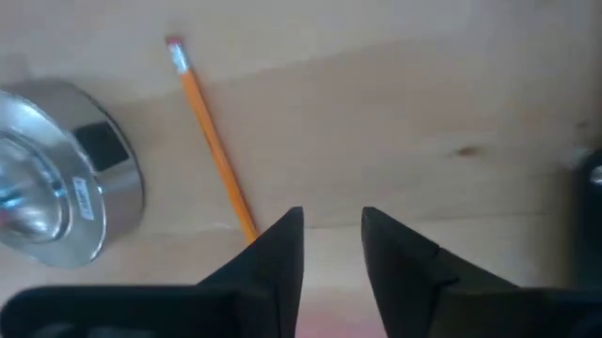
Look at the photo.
Input: i need the depth for the orange pencil
(Unit: cm) Number only.
Output: 17.2
Input: My fingers vs the orange pencil: how far apart, left to right, in cm? Number only. Count right as positive.
Output: -7.2
Input: Teleop check: in the wrist view, should I jog up or down to line up with the orange pencil, and how far, in cm? Number only. Positive means up.
Output: 4.0
